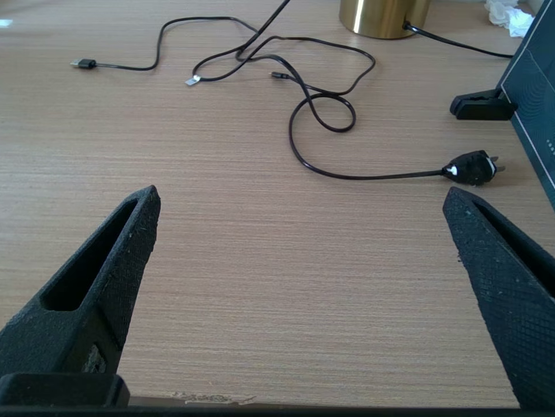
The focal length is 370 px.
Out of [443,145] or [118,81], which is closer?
[443,145]

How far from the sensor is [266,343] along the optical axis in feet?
0.853

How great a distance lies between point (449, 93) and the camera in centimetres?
42.1

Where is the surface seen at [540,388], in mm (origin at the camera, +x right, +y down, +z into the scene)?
(55, 38, 78)

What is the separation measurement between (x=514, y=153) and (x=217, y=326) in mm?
331

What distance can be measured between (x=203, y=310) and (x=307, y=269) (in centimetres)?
8.5

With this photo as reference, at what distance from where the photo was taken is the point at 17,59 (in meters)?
0.461

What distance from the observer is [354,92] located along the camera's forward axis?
0.423 metres

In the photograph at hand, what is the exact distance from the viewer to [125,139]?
379 mm

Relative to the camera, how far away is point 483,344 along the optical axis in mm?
262

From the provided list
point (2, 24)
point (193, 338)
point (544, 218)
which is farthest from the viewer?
point (2, 24)

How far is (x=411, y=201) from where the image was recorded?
334mm

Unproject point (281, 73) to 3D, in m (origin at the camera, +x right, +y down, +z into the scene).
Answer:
(0.004, -0.157, 0.435)

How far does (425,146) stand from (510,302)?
12.33 inches

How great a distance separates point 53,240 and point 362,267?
0.839 feet

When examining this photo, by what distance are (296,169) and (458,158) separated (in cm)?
14.8

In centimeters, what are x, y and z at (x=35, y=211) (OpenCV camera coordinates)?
(-21.4, 0.2, 32.4)

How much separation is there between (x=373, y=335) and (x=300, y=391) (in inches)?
2.54

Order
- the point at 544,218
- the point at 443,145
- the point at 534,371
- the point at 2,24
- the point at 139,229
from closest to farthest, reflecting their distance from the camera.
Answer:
the point at 534,371 < the point at 139,229 < the point at 544,218 < the point at 443,145 < the point at 2,24

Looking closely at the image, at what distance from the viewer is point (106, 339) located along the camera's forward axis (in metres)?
0.079

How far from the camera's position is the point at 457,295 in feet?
0.928

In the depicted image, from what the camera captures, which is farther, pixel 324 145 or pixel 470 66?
pixel 470 66

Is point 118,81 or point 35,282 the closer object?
point 35,282
